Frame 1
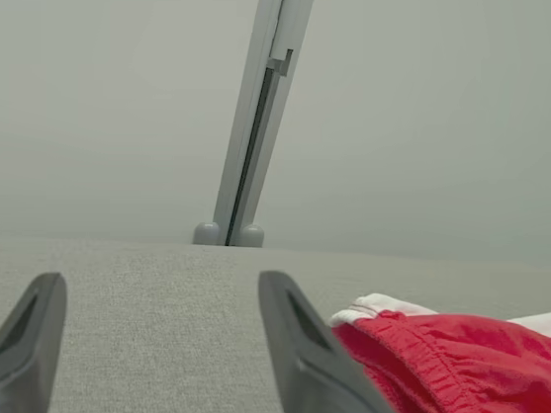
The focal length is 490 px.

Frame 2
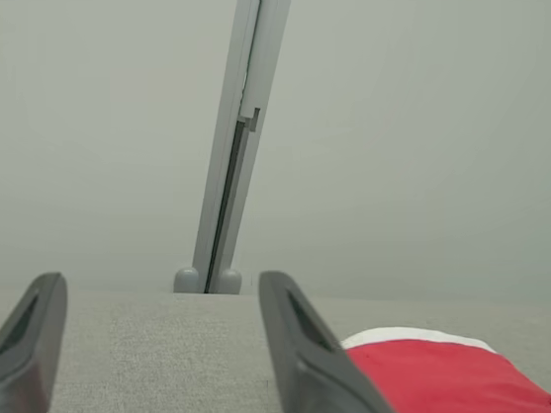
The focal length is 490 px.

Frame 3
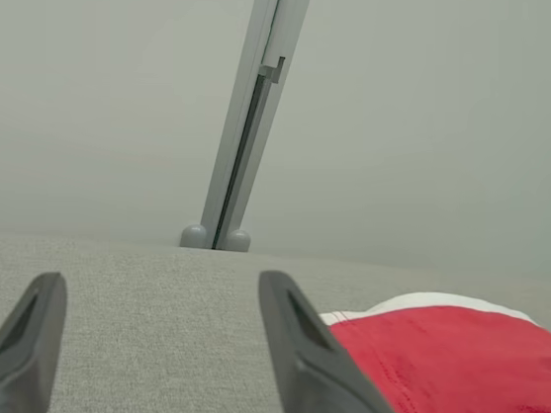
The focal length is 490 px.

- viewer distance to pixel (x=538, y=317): 47.2 cm
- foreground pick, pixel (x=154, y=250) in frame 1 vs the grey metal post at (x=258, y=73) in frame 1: pixel (x=154, y=250) in frame 1
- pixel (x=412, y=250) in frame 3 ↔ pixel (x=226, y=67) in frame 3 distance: 47.2 cm
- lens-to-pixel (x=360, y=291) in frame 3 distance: 42.2 cm
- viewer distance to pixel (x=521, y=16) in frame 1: 77.5 cm
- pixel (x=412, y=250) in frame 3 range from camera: 91.8 cm
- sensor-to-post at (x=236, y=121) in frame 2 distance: 73.3 cm
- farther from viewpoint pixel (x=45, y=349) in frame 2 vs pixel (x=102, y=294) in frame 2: pixel (x=102, y=294) in frame 2
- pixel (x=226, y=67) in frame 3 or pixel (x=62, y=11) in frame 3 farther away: pixel (x=226, y=67) in frame 3
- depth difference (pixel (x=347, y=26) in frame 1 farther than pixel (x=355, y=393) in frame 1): 62.8 cm
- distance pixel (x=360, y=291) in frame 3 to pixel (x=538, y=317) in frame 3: 17.0 cm
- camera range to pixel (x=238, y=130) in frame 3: 71.9 cm
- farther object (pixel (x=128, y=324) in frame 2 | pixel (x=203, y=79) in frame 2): pixel (x=203, y=79) in frame 2
